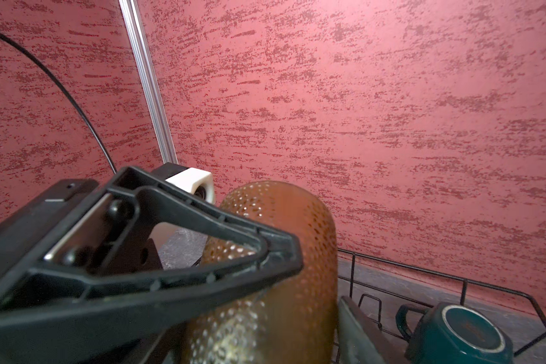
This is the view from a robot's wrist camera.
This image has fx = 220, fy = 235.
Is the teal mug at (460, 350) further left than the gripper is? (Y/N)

N

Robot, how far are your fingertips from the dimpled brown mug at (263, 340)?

about 25 mm

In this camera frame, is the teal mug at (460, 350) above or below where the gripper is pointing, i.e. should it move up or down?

down

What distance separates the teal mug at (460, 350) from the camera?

about 205 mm

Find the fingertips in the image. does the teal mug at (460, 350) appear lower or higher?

lower

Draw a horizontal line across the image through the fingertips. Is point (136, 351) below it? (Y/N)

Y

